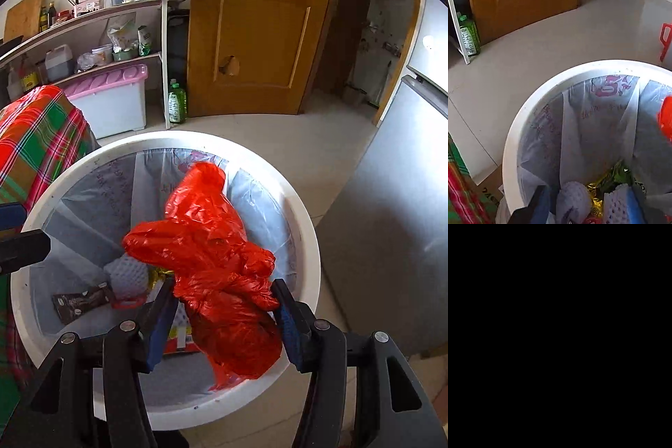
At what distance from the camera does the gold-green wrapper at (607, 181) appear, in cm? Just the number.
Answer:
30.6
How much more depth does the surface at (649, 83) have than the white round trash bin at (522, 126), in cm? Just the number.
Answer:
6.0
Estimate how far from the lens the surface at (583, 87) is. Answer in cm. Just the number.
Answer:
23.7
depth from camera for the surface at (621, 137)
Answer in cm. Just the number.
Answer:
30.3
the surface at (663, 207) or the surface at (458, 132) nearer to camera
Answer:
surface at (663, 207)
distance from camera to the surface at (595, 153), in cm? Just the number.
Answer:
30.4
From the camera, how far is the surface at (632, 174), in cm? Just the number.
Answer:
33.8
